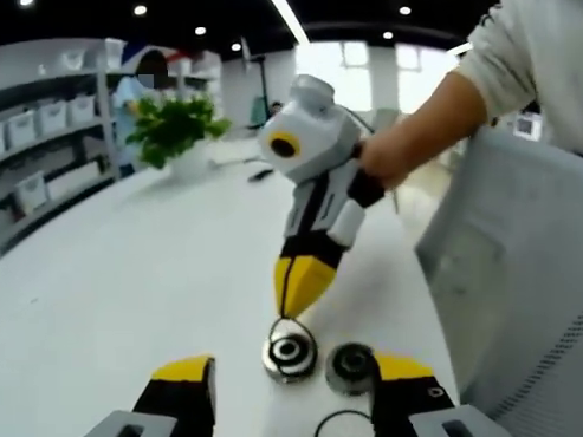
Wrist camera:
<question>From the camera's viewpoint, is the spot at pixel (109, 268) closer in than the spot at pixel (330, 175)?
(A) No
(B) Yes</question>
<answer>(A)</answer>
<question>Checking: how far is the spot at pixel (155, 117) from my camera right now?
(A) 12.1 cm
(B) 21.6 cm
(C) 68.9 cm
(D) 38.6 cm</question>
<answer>(C)</answer>
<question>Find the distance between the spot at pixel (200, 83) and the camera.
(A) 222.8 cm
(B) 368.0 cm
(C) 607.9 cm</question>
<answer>(B)</answer>
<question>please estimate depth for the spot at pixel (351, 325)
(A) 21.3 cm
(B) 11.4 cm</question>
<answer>(A)</answer>
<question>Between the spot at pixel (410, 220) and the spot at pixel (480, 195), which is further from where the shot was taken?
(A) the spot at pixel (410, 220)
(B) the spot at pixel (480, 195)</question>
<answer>(A)</answer>
